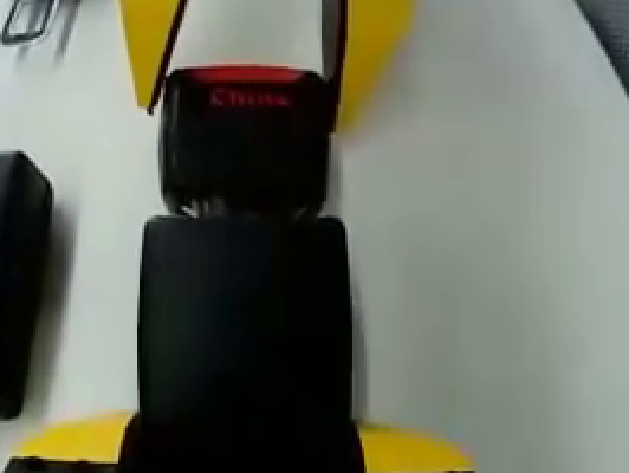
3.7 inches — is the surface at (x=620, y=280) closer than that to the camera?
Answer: no
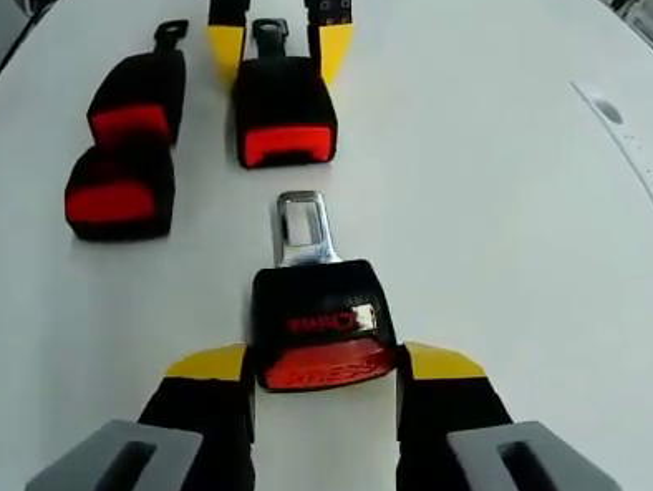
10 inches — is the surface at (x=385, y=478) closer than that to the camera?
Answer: yes
